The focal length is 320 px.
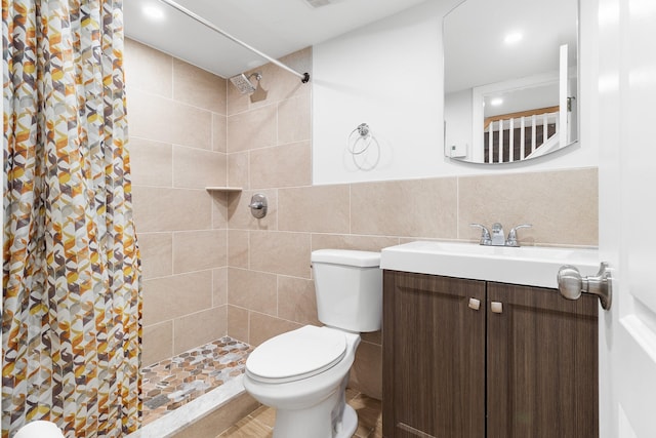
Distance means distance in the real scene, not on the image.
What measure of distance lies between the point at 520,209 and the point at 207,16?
1942 mm

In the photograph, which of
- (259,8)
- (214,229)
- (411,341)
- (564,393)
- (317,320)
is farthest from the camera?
(214,229)

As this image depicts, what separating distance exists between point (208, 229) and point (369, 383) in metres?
1.56

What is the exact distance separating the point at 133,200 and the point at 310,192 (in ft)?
3.63

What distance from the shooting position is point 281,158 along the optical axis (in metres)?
2.21

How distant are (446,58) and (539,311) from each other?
4.05 feet

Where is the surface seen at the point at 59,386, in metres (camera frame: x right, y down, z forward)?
(-0.86, 0.54, 1.02)

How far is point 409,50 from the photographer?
1.69 meters

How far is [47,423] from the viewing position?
411mm

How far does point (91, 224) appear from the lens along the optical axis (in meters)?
1.05

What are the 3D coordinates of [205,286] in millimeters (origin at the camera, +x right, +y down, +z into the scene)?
(-929, 513, 2395)

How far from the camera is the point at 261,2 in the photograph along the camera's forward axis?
65.8 inches

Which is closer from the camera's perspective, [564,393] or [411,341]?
[564,393]

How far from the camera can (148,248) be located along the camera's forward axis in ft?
6.76

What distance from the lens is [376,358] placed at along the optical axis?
1.82m

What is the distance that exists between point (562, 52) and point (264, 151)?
1.75 meters

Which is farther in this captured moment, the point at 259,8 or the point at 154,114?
the point at 154,114

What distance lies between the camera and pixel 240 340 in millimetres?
2451

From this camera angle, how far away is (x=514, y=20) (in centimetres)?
145

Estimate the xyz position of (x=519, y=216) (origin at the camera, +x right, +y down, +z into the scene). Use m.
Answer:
(0.86, -0.01, 1.42)

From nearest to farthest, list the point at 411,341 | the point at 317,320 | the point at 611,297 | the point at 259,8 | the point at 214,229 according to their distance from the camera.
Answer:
the point at 611,297 < the point at 411,341 < the point at 259,8 < the point at 317,320 < the point at 214,229

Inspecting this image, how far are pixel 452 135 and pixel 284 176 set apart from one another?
1115 millimetres

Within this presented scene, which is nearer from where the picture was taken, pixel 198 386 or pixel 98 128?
pixel 98 128
